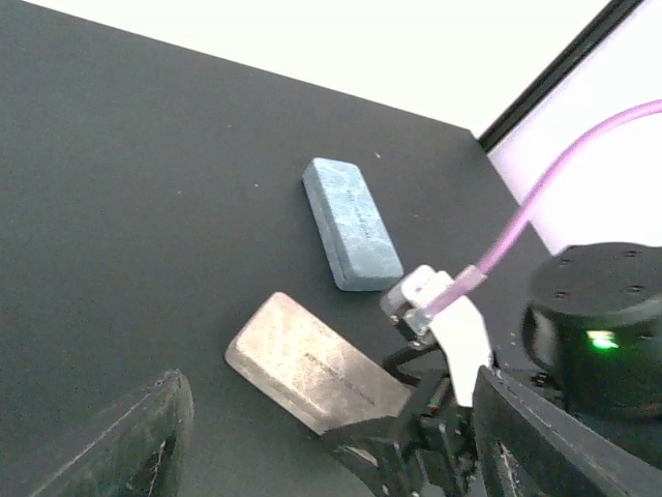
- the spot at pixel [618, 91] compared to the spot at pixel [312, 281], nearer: the spot at pixel [312, 281]
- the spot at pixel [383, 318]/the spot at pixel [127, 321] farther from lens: the spot at pixel [383, 318]
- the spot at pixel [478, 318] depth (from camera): 26.0 centimetres
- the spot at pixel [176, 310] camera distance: 31.8 centimetres
